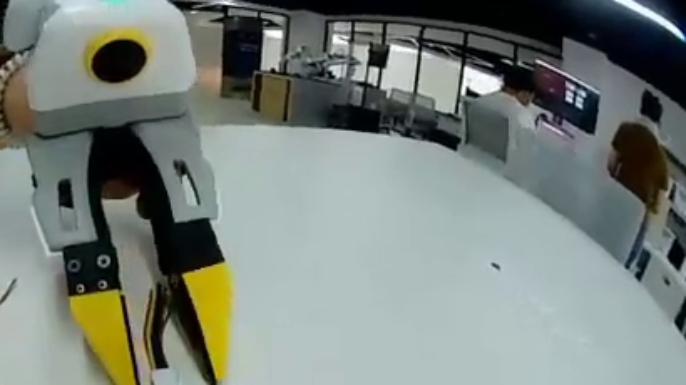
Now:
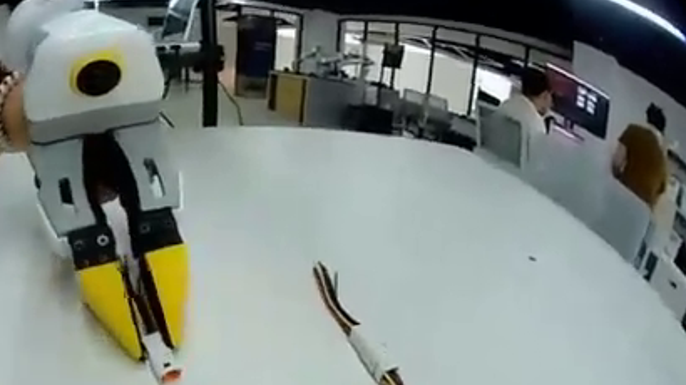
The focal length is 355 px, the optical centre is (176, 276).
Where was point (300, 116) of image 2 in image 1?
[284, 116]
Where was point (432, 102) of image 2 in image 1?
[419, 102]
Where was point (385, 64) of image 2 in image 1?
[371, 64]
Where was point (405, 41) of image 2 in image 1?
[392, 40]
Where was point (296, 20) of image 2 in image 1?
[283, 21]
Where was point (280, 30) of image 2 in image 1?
[266, 31]
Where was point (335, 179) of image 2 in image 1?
[255, 179]
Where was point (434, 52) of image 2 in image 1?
[421, 52]
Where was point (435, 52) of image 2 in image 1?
[423, 52]
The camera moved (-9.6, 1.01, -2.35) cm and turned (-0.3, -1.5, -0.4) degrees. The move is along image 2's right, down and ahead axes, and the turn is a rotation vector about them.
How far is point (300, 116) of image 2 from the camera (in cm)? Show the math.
Same point in image 1: (284, 116)
Lens distortion: too large to triangulate
Estimated depth ≈ 433.5 cm
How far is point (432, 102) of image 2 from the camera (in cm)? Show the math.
Same point in image 1: (419, 102)
Lens distortion: too large to triangulate
Estimated depth ≈ 375.4 cm
